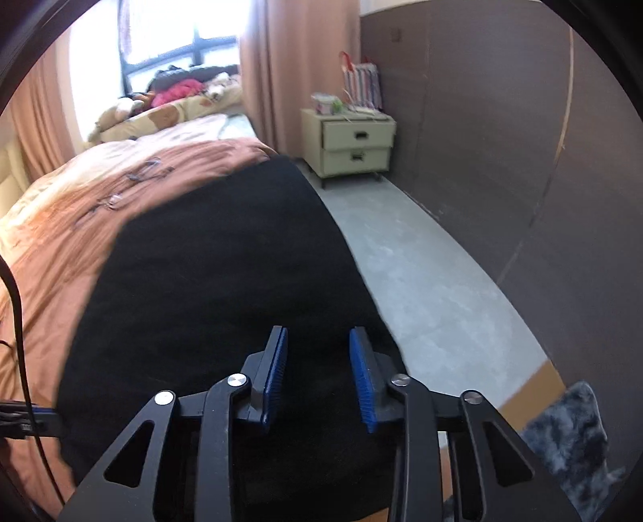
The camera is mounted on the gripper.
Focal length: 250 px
dark wall panel pixel	column 502, row 141
sensor-to-grey floor at column 422, row 281 distance	94.5 cm
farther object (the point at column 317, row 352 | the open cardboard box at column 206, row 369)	not in view
more remote of the point at column 476, row 310 and the point at column 444, row 255	the point at column 444, row 255
pale nightstand in view	yes
